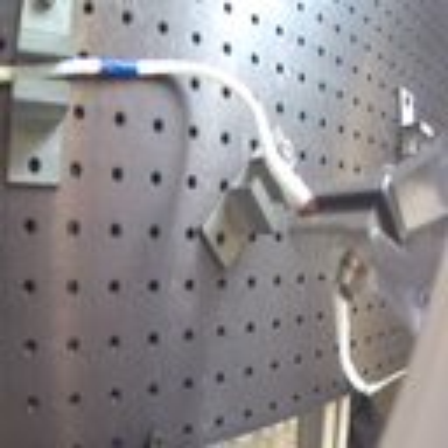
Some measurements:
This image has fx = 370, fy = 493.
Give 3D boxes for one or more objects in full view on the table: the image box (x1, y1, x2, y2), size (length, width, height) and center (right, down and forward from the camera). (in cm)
- gray bracket: [203, 154, 284, 270]; [5.5, 3.1, 2.8]; [1.5, -0.5, 23.9] cm

